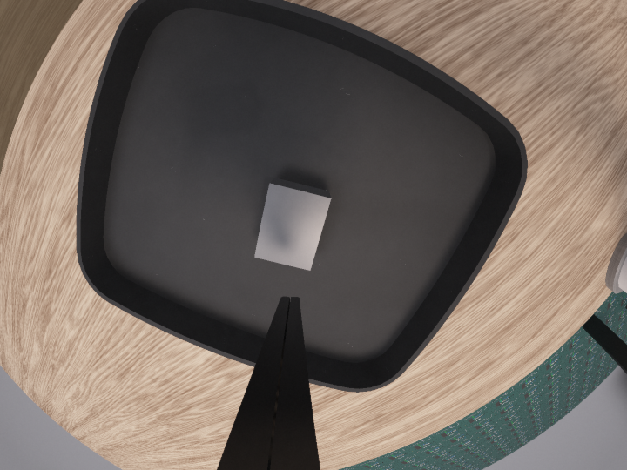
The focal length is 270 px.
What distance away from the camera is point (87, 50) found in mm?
132

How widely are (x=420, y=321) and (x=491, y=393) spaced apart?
236 millimetres

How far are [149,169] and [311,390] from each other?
0.26m

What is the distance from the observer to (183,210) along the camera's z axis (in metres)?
0.18

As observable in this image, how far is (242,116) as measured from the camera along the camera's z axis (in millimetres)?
159

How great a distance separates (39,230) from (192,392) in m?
0.26

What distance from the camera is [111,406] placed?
0.988 ft

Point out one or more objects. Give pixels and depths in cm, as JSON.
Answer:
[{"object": "tray", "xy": [302, 121], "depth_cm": 16.1}, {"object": "block", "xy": [292, 223], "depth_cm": 16.3}]

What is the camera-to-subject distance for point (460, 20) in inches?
5.19

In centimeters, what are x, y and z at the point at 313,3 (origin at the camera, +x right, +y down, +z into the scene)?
(0.0, -15.3, 13.3)

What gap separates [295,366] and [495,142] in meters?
0.19

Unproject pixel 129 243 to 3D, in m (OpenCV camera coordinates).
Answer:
(-0.154, 0.007, 0.191)

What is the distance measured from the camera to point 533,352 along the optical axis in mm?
250

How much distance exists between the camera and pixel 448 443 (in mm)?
1689

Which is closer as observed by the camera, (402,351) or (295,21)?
(295,21)

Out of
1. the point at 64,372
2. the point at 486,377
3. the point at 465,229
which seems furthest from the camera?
the point at 64,372

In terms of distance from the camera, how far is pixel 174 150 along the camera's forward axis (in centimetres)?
16.5
